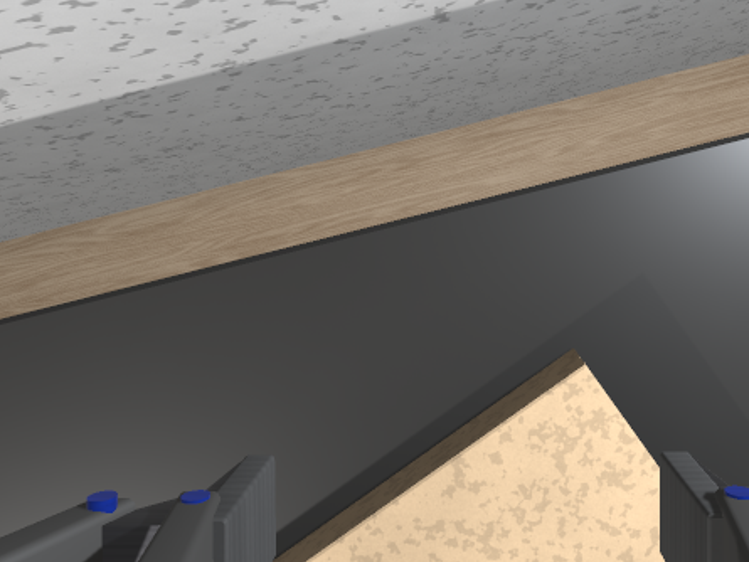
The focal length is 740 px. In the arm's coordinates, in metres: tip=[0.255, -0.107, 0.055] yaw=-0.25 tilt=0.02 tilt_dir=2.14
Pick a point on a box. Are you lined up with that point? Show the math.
Box: pixel (504, 503)
Where the gripper would land: (470, 377)
Gap right in the image ≈ 0.010 m
Gap up in the image ≈ -0.032 m
Image right, in the arm's axes = (cos(yaw), sin(yaw)) = (cos(-0.25), sin(-0.25)) = (0.969, -0.247)
Image up, in the arm's axes = (-sin(yaw), cos(yaw)) = (0.247, 0.969)
Move = gap right × image right + gap up × image up = 0.010 × (0.969, -0.247) + (-0.032) × (0.247, 0.969) = (0.002, -0.033) m
Target = tip + move = (0.255, -0.107) + (0.002, -0.033) = (0.257, -0.140) m
Length of the move = √(0.002² + (-0.033)²) = 0.033 m
Lined up (within 0.02 m)? 0.033 ≥ 0.02, so no
